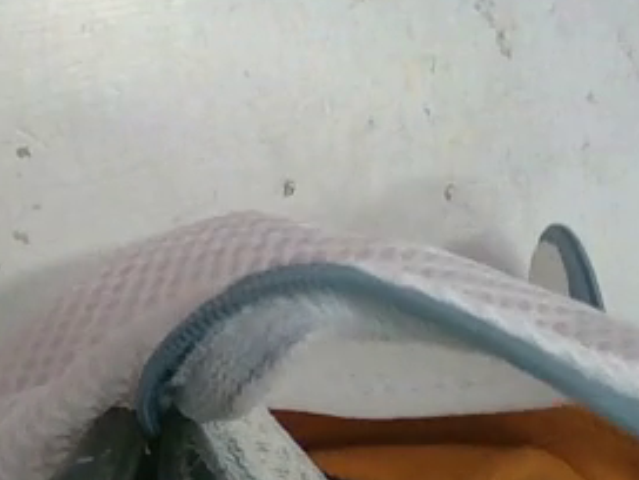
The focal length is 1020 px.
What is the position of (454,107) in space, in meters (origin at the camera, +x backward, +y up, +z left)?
(-0.388, 0.048, -0.048)

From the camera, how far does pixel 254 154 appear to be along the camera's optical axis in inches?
12.79

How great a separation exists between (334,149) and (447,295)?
0.685 ft

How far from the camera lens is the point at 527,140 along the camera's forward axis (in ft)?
1.37

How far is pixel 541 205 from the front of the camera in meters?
0.42

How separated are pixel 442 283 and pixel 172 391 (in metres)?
0.04

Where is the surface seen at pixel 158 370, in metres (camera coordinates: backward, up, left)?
(-0.126, -0.016, 0.020)

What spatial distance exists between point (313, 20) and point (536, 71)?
11.8cm

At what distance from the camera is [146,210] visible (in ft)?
0.97

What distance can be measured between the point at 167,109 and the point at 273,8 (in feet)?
0.17

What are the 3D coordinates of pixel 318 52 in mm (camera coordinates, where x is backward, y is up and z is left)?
(-343, 61, 2)

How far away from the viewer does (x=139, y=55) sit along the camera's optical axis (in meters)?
0.30

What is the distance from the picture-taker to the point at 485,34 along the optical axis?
0.40 m

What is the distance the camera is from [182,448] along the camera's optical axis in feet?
0.40

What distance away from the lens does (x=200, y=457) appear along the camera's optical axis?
11.7 centimetres

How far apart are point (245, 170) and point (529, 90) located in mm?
147

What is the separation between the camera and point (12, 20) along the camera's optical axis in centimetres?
26.9

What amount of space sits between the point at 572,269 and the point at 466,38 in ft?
0.35
